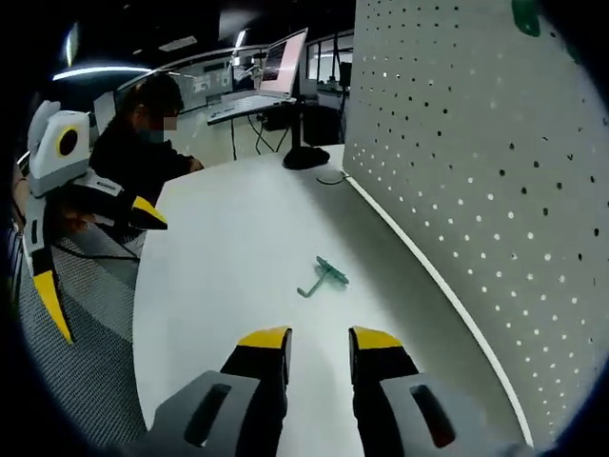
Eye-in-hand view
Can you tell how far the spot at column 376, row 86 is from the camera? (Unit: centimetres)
I'd say 21.5 centimetres.
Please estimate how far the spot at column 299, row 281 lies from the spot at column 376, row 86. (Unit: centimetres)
Somewhere around 27.6 centimetres.
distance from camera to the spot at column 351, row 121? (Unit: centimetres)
The depth is 30.1 centimetres.
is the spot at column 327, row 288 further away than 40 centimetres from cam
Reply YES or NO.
NO
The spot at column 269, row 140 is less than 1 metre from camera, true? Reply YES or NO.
NO
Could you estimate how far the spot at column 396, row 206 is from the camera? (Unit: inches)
The depth is 10.3 inches.
